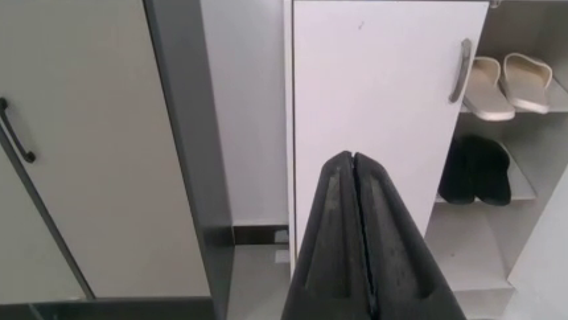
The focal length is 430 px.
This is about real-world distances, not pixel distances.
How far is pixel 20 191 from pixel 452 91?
0.804m

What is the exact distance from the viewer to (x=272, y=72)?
1.058 meters

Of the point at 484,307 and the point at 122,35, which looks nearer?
the point at 122,35

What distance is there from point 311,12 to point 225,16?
398mm

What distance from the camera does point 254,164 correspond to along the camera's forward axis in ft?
4.046

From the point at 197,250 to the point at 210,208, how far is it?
109 millimetres

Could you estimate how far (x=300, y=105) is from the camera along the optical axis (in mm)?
729

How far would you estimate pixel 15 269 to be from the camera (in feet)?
3.311

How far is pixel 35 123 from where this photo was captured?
0.758 metres

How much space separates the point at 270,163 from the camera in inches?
48.44

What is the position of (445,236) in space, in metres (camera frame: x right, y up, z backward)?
(0.455, -0.213, -1.192)

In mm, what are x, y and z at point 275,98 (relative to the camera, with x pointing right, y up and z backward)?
(-20, 151, -1101)

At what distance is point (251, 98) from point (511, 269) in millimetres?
787

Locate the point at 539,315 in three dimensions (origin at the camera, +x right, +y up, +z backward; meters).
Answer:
(0.734, -0.445, -1.177)

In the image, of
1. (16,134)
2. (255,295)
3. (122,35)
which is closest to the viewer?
(122,35)

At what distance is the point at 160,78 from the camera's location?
699 millimetres

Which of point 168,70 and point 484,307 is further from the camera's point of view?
point 484,307

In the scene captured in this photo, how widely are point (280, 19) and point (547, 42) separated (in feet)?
1.933

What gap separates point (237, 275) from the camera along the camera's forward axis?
1.312 meters

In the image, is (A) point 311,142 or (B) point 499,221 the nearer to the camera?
(A) point 311,142

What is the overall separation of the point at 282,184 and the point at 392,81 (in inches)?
25.10

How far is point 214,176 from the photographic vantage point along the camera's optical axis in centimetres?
107.6

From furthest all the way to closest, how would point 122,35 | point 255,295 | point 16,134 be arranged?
point 255,295 → point 16,134 → point 122,35
